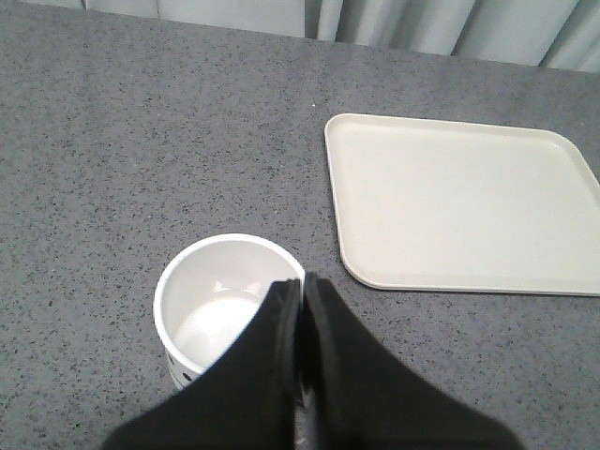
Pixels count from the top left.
From the camera, point (x=336, y=166) is more distant than point (x=493, y=377) by 11.5 centimetres.
From the camera, point (x=541, y=65) is more distant than point (x=258, y=226) by 27.5 centimetres.
The camera is separated from point (x=401, y=215) by 44.8 centimetres.
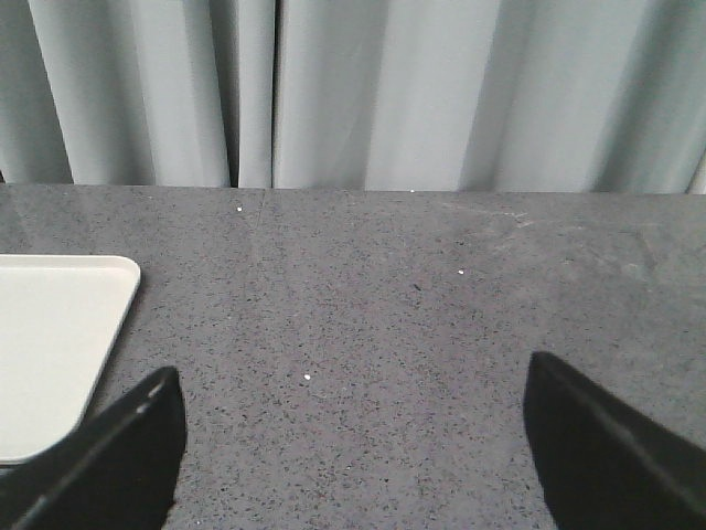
From the camera, point (x=634, y=191) is more distant than point (x=254, y=285) by 20.7 centimetres.
The camera is separated from point (x=350, y=31) by 59.9 centimetres.
